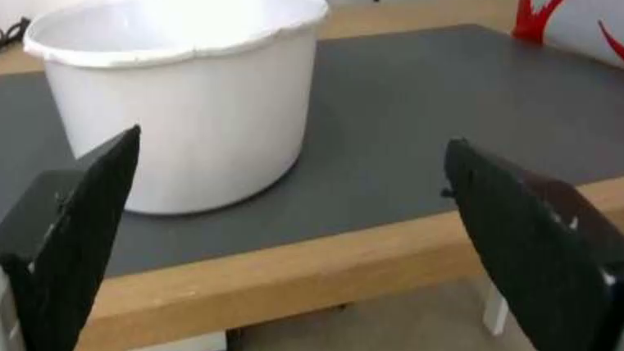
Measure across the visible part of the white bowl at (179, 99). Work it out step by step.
Actual size ~ 17.8 cm
Edges: (60, 114), (310, 83)
Apparent size = sqrt((310 - 60)**2 + (114 - 83)**2) = 252 px
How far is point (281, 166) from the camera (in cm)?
30.8
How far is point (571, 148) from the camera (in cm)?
34.0
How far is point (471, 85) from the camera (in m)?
0.460
